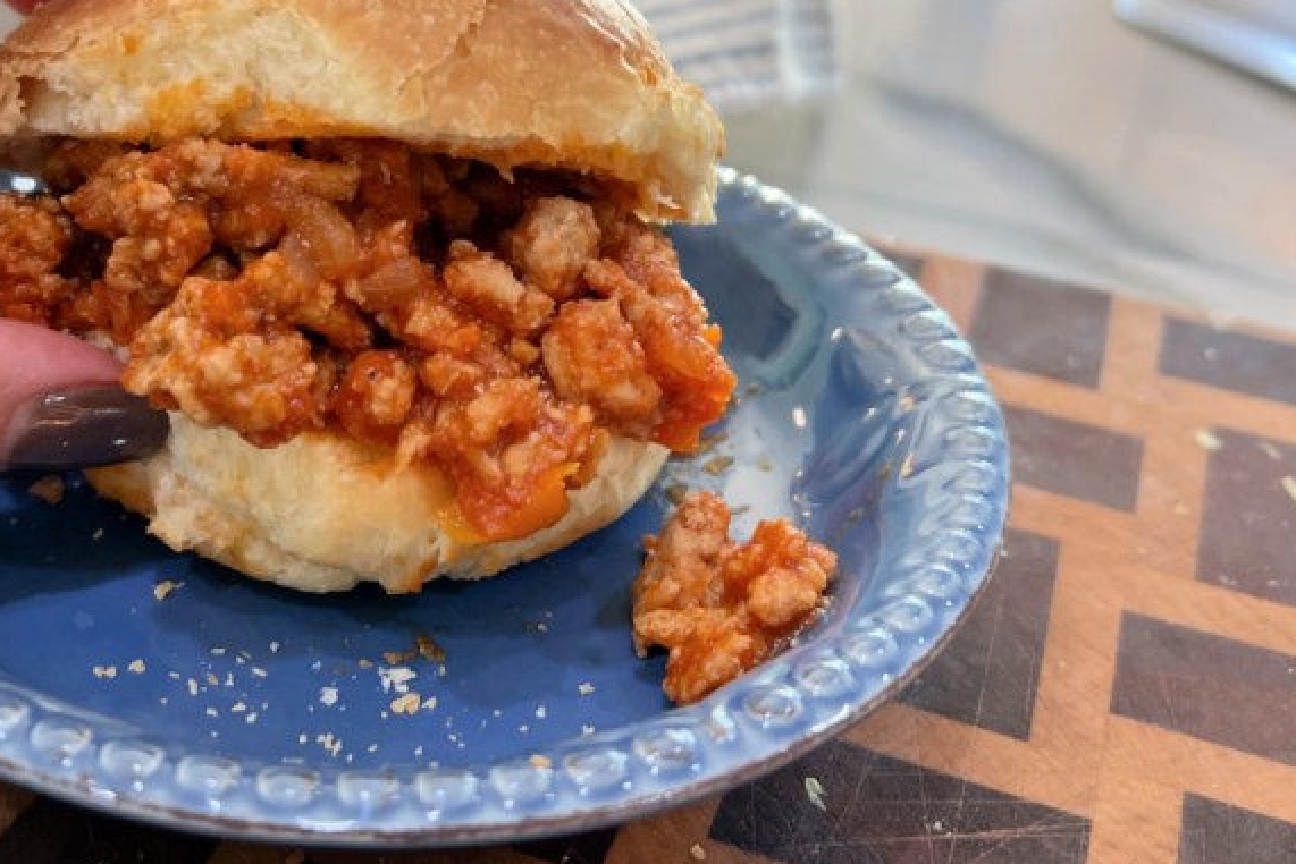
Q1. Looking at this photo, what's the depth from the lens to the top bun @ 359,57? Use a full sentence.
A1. The distance from the camera to the top bun @ 359,57 is 29.7 centimeters.

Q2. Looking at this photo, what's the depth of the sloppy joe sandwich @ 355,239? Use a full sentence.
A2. The distance from the camera to the sloppy joe sandwich @ 355,239 is 30.8 centimeters.

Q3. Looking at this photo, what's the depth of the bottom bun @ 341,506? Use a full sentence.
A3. The distance from the camera to the bottom bun @ 341,506 is 29.6 centimeters.

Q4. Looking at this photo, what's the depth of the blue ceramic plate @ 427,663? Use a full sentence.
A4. The distance from the camera to the blue ceramic plate @ 427,663 is 29.5 centimeters.

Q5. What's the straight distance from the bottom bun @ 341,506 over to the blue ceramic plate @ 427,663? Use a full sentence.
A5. In the real scene, the bottom bun @ 341,506 and the blue ceramic plate @ 427,663 are separated by 2.3 centimeters, point to point.

